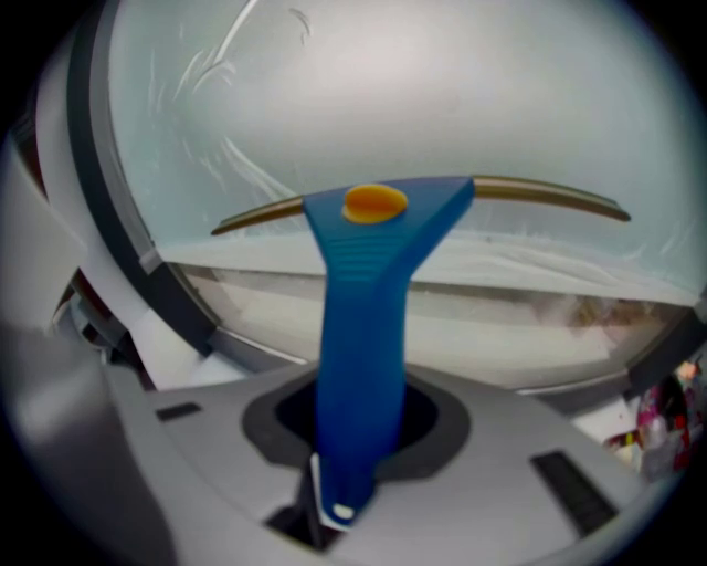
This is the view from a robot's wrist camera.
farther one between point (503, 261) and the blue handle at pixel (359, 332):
Point (503, 261)
